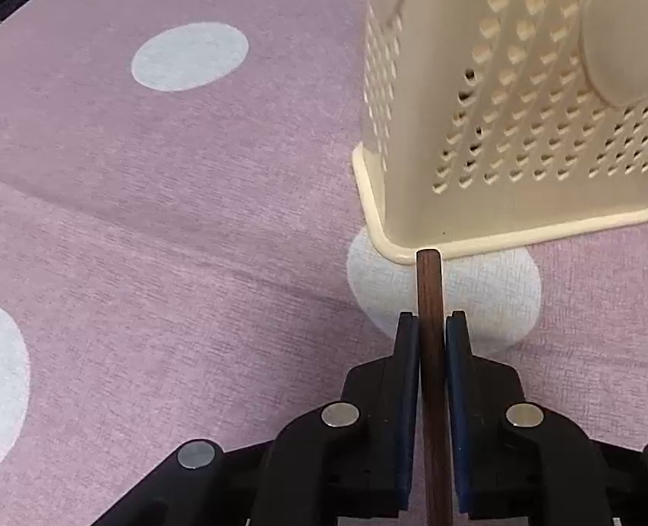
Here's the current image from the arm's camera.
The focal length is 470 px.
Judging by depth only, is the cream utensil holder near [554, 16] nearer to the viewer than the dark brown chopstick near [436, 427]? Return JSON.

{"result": true}

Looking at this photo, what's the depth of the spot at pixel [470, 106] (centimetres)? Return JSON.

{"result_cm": 10.6}

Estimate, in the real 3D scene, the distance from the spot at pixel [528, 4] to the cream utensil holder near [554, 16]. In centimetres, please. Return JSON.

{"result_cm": 0.7}

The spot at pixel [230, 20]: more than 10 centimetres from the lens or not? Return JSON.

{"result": true}

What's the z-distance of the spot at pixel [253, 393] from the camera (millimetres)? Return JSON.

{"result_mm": 143}

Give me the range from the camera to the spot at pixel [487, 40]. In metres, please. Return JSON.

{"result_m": 0.087}

